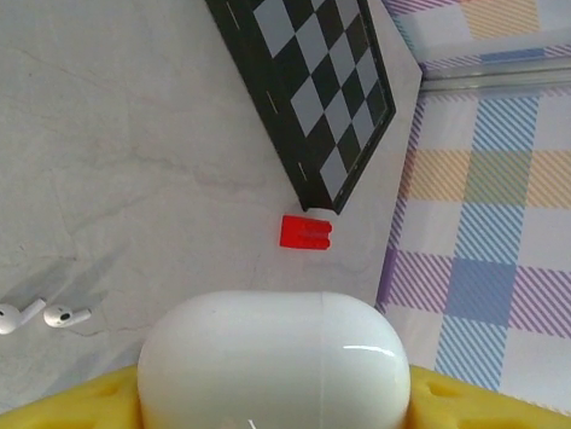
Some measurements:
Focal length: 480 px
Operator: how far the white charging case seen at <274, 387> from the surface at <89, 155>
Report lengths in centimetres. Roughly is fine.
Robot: 27
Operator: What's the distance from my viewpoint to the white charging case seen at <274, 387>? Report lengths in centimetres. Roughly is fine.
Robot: 7
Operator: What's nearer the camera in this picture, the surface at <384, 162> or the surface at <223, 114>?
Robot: surface at <223, 114>
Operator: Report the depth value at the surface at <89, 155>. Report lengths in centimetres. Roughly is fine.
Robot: 30
